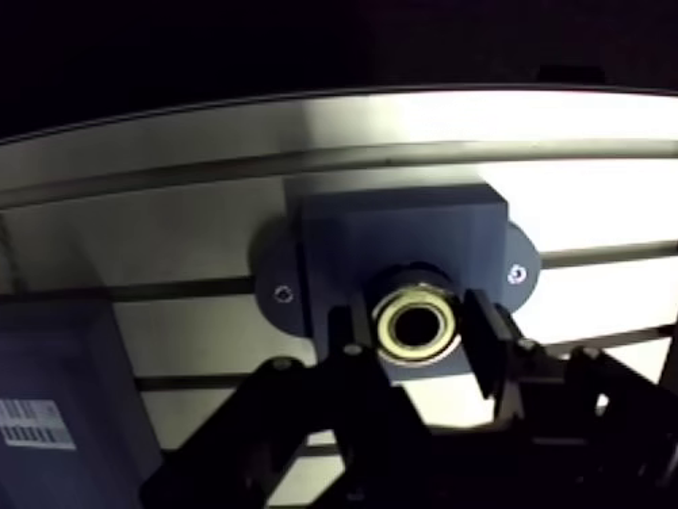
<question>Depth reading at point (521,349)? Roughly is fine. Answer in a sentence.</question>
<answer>Along the camera's viewing axis, point (521,349) is 133 millimetres out.</answer>
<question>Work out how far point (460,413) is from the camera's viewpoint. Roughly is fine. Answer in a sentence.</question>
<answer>From the lens, point (460,413) is about 251 millimetres away.</answer>
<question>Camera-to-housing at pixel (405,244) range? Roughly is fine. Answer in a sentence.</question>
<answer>The housing at pixel (405,244) is at a depth of 182 millimetres.</answer>
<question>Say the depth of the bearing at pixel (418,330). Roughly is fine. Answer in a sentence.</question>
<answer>Seen from the camera, the bearing at pixel (418,330) lies at a depth of 183 millimetres.</answer>
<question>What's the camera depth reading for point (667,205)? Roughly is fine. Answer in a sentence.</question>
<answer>Looking through the camera, point (667,205) is about 208 millimetres away.</answer>
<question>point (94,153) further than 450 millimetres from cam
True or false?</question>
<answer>False.</answer>
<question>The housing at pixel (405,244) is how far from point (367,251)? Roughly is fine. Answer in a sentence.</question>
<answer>Measured in 3D, the distance from point (367,251) to the housing at pixel (405,244) is 14 millimetres.</answer>
